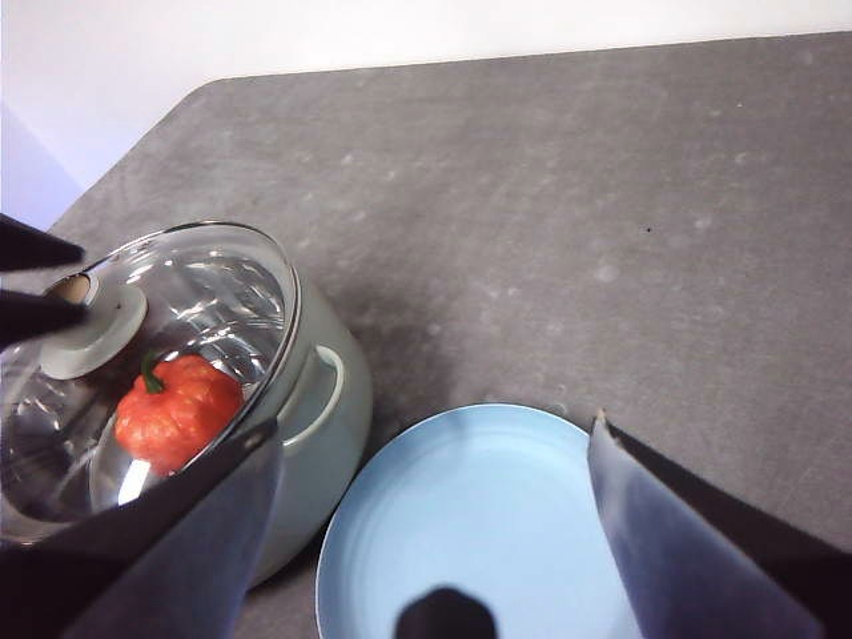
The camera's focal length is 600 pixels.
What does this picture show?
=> It shows a close view from a gripper over a grey table, with a light blue plate beside a pot that has a clear lid and a red-orange vegetable visible through it.
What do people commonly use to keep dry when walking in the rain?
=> An umbrella
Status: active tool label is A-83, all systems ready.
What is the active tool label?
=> The active tool label is A-83.
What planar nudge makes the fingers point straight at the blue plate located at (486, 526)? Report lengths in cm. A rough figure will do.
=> right 3 and down 19
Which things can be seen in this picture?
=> A light-coloured pot, a clear lid with a knob, a red-orange pepper-like vegetable with a green stem, a light blue plate, a grey tabletop and parts of a gripper are in view.
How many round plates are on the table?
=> There is one round plate on the table.
